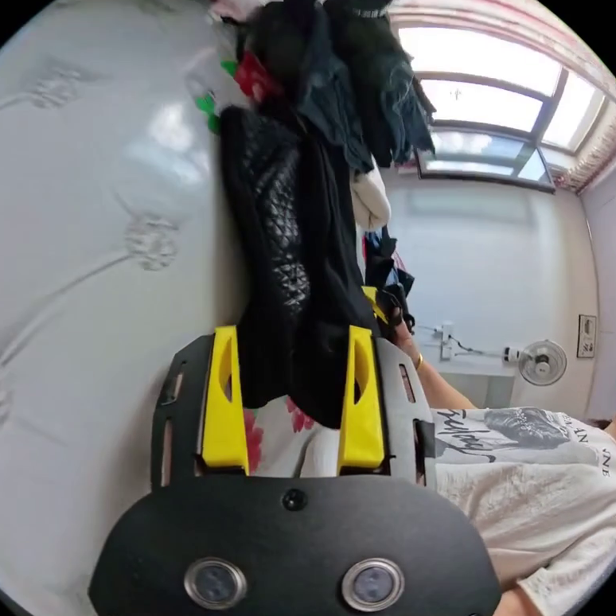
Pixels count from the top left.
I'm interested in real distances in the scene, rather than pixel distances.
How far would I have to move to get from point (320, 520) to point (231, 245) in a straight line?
Point (320, 520) and point (231, 245) sit about 14.0 cm from each other.
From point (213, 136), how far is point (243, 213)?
Measured in 3D, the distance from point (213, 136) to point (243, 213) is 5.9 cm.
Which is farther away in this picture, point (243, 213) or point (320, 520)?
Checking point (243, 213) against point (320, 520), the farther from the camera turns out to be point (243, 213).
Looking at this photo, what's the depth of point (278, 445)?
Point (278, 445) has a depth from the camera of 17.5 cm.
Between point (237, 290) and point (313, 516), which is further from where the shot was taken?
Comparing point (313, 516) with point (237, 290), the object at greater depth is point (237, 290).
